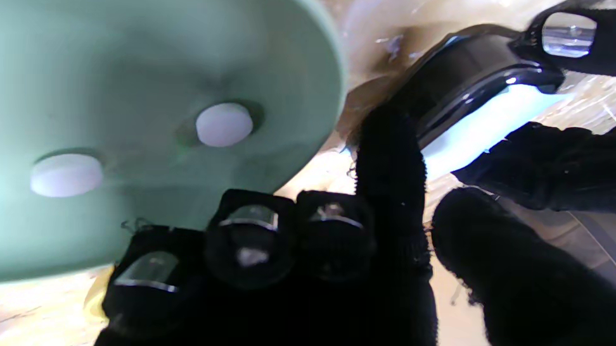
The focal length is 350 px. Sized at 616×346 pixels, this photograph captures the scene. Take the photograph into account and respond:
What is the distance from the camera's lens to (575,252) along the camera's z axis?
2.126 ft

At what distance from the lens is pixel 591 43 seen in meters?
0.111

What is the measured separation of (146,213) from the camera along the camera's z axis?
10.3cm

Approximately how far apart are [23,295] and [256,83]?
0.504 feet

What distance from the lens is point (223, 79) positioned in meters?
0.077

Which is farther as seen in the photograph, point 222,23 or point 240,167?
point 240,167

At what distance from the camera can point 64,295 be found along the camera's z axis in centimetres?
17.3

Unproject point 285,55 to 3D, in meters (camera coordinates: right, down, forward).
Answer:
(-0.004, -0.023, 0.067)

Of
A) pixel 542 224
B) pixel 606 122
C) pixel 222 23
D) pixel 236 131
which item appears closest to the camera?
pixel 222 23

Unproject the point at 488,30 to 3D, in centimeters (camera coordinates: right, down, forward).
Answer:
(6.0, -4.7, 11.2)

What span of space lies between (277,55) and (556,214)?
0.793m

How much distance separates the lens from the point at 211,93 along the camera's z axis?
81 millimetres

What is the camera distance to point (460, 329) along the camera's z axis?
50.7cm

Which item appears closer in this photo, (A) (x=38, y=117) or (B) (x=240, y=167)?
(A) (x=38, y=117)

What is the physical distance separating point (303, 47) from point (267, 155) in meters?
0.043

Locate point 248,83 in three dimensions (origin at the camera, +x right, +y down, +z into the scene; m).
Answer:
(-0.014, -0.021, 0.079)

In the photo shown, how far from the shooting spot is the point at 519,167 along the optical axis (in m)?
0.158

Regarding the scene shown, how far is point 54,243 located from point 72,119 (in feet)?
0.137

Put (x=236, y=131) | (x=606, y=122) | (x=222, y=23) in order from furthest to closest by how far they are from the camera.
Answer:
(x=606, y=122) → (x=236, y=131) → (x=222, y=23)

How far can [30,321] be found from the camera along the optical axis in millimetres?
187

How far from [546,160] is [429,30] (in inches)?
3.73

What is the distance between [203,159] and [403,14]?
0.067 meters

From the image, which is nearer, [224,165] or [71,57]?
[71,57]
